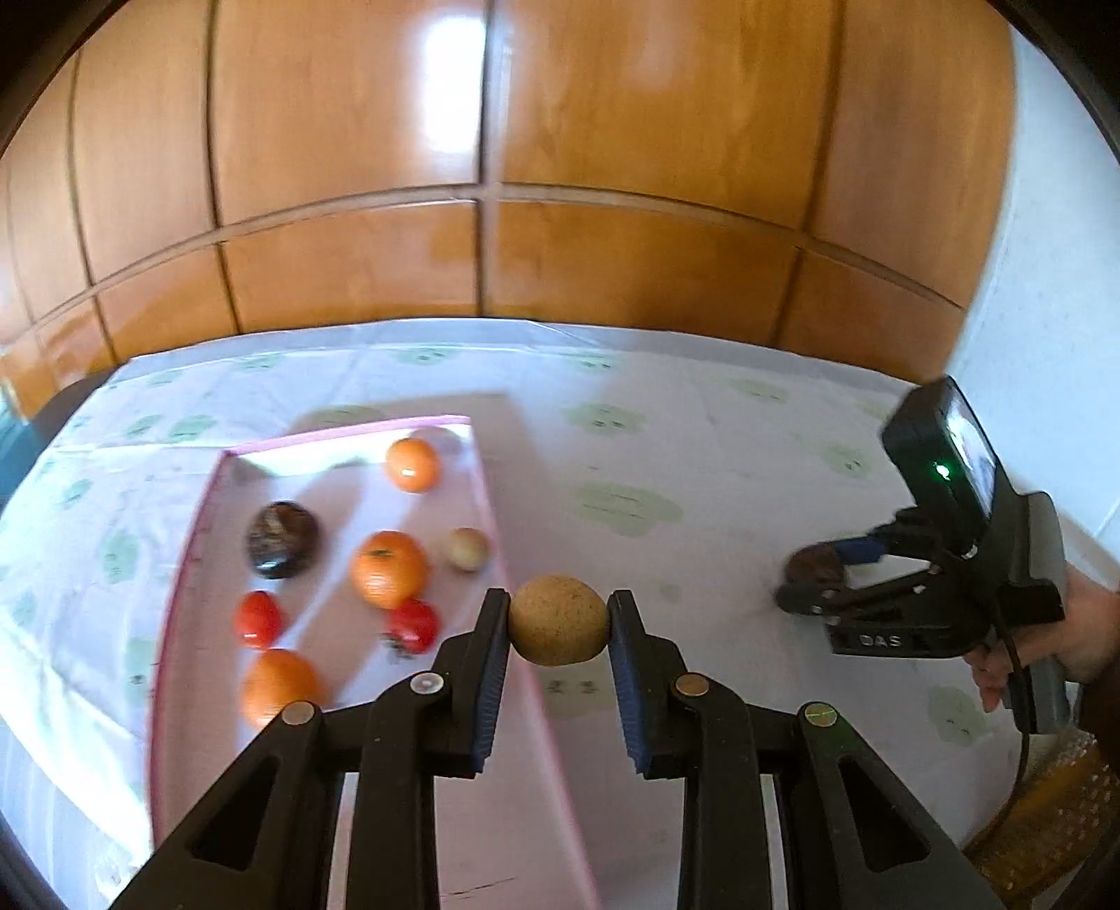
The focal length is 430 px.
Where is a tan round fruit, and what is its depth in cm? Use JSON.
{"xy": [558, 620], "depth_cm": 10.7}
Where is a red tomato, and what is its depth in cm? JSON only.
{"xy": [258, 620], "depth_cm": 16.5}
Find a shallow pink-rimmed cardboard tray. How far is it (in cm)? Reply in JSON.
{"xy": [507, 832], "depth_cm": 13.3}
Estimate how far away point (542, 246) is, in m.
0.432
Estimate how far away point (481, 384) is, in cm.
36.7
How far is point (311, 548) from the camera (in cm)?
21.0
